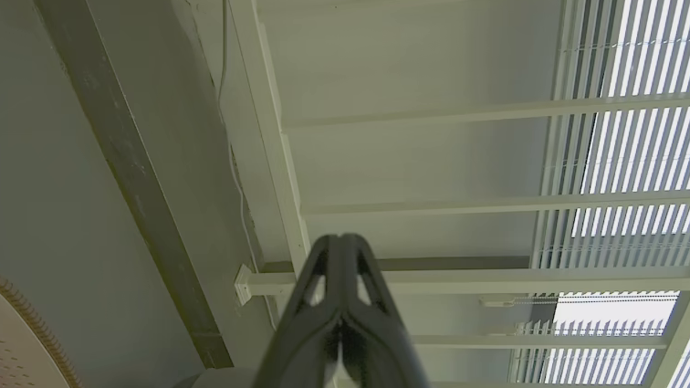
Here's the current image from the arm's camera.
The depth of the spot at pixel (628, 213) is 38.0 inches.
The picture puts the spot at pixel (578, 339) at a depth of 43.1 inches.
The depth at the spot at pixel (484, 188) is 42.5 inches.
The spot at pixel (458, 240) lies at a distance from the spot at pixel (483, 228) of about 2.5 inches.
The estimated distance from the spot at pixel (167, 148) to the spot at pixel (484, 188) is 28.3 inches.
